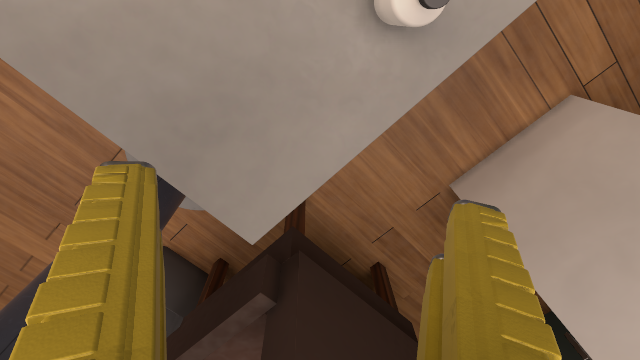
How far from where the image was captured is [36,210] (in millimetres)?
1508

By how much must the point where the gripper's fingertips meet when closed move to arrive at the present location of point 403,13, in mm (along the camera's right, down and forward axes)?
(106, -217, 239)

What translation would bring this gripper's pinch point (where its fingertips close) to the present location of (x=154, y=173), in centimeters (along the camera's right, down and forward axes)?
(-5.7, -2.2, -2.2)

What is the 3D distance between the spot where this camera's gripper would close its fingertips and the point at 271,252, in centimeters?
104.1

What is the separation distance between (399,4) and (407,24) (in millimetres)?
28

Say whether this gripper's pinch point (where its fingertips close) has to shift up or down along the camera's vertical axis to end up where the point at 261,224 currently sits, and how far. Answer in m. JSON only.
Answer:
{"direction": "down", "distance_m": 0.073}

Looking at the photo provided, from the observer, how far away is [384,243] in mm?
1651

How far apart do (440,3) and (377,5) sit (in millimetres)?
153

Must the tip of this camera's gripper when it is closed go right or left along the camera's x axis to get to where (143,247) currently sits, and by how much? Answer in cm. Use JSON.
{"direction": "left", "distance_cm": 4.0}

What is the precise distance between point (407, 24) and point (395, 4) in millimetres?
29

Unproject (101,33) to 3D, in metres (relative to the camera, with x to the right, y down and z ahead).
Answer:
(-0.338, -0.227, 0.501)

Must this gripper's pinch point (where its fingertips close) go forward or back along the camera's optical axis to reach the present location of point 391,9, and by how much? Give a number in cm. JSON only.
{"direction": "forward", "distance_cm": 25.1}

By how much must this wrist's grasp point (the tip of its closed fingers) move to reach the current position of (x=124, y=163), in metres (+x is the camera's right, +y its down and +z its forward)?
(-0.068, -0.026, -0.022)

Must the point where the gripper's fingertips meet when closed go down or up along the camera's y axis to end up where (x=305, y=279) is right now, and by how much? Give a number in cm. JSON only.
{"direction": "down", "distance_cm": 26.3}

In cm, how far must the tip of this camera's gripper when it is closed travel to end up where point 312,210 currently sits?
141.1

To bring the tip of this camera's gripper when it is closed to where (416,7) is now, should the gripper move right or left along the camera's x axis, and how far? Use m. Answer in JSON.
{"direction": "right", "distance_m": 0.117}

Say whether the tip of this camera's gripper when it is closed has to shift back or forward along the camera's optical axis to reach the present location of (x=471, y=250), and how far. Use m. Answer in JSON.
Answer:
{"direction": "back", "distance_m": 0.039}

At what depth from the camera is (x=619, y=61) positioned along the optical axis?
1.278 metres

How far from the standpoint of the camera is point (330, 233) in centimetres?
161.4

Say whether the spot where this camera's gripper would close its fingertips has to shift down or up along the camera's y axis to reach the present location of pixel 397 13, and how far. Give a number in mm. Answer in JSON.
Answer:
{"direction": "up", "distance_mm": 220}
